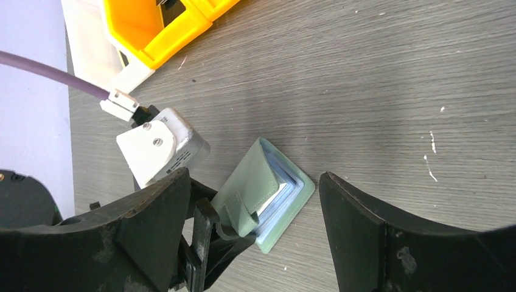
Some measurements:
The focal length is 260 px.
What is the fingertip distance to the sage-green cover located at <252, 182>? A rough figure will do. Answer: 102mm
